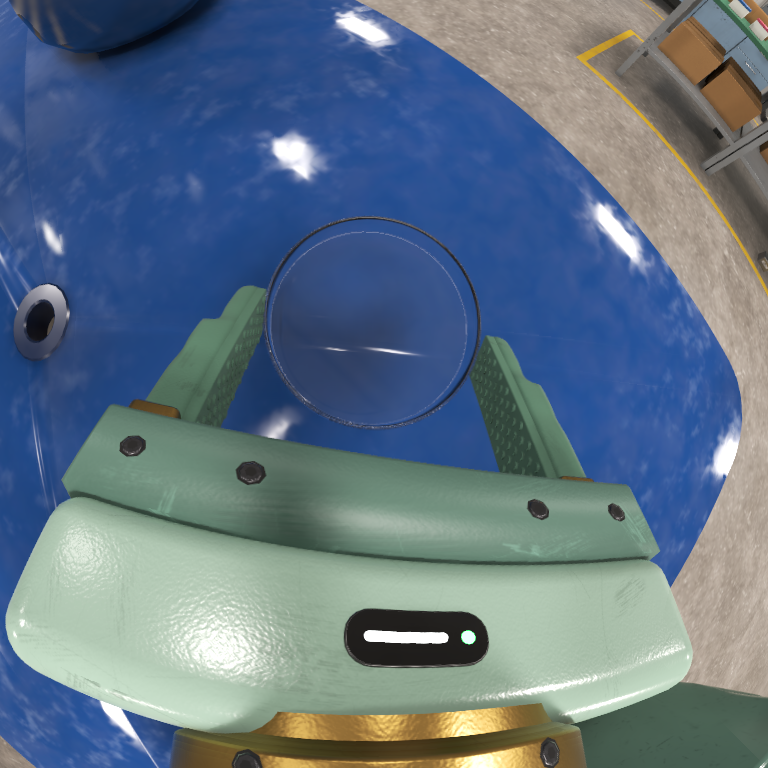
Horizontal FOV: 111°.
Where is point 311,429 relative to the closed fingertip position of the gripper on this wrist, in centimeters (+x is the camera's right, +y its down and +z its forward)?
(-5.0, 5.4, 14.0)

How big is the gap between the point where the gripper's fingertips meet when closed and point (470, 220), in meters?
0.239

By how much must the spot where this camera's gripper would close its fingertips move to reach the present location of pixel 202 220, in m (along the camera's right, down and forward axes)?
(-0.149, -0.118, 0.139)

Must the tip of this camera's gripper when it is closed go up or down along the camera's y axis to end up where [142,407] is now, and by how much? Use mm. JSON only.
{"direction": "down", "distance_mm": 25}

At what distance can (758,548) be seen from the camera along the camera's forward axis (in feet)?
4.630

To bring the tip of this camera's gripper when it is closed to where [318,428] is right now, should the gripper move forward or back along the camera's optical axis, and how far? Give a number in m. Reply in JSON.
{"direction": "forward", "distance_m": 0.141}

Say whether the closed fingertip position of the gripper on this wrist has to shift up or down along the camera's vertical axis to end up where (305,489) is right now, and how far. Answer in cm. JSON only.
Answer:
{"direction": "down", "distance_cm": 3.6}

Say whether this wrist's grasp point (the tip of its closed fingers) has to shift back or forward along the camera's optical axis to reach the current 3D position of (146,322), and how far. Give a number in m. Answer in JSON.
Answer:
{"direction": "forward", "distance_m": 0.123}

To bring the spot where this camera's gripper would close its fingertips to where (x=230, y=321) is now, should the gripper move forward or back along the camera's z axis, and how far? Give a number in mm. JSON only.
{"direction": "back", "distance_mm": 38}

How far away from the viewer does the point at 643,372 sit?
1.172ft

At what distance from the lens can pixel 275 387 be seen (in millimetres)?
289

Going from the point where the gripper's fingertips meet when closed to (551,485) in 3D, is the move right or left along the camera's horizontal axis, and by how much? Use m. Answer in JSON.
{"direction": "right", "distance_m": 0.037}

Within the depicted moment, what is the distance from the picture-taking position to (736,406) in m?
0.392

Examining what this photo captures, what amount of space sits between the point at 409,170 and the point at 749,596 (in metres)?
2.803

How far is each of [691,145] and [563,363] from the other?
259.1cm

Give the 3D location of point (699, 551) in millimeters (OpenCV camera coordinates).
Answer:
(1449, 770, 1295)

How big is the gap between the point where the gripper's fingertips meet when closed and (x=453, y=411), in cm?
17.7

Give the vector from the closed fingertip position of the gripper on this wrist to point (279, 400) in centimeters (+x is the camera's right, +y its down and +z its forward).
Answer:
(-7.4, 3.2, 13.8)

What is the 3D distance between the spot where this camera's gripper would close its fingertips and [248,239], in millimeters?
205

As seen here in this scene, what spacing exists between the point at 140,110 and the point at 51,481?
14.54 inches
